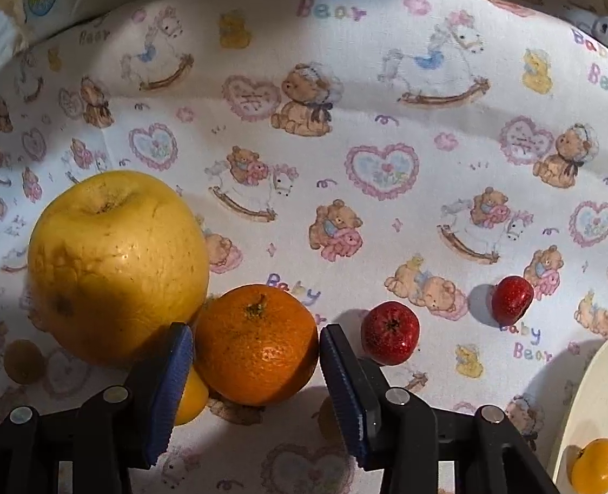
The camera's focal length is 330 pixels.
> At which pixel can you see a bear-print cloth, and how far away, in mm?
363,125, 142 mm
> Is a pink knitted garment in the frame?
nope
